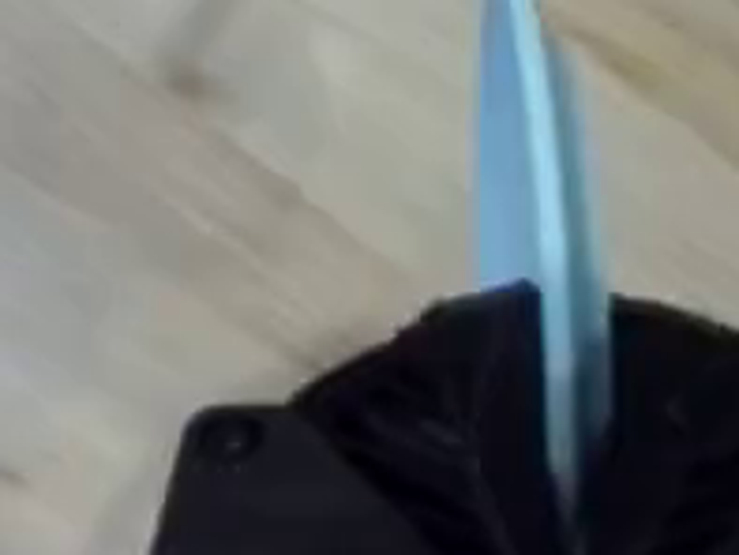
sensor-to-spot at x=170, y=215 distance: 43.6 cm
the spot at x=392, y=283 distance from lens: 43.8 cm
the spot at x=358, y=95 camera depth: 44.0 cm
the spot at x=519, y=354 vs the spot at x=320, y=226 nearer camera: the spot at x=519, y=354
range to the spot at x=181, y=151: 43.7 cm
